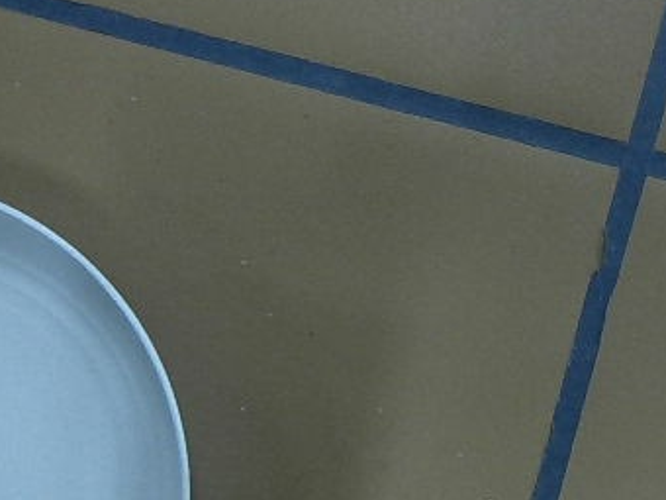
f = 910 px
distance camera to the point at <414, 20>	0.348 m.
distance camera to the point at <529, 104>	0.341 m.
distance camera to the point at <449, 359>	0.343 m.
distance camera to the point at <429, 318>	0.344 m.
distance camera to the point at <279, 26>	0.355 m.
